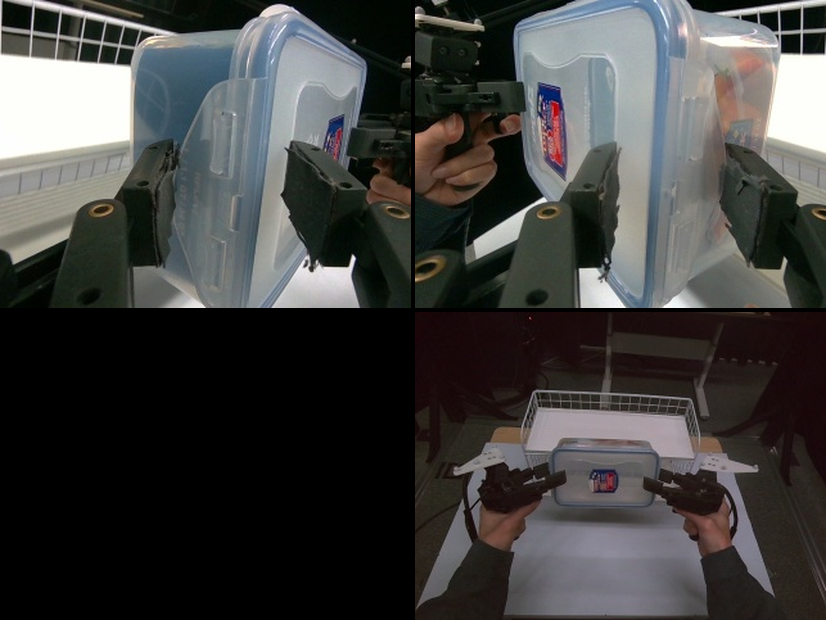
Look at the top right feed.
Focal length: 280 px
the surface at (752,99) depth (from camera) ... 11.7 centimetres
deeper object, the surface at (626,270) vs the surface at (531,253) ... the surface at (626,270)
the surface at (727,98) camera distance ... 10.0 centimetres
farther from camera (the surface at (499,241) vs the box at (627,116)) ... the surface at (499,241)
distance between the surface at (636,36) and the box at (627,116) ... 2.5 centimetres
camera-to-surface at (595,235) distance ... 7.5 centimetres
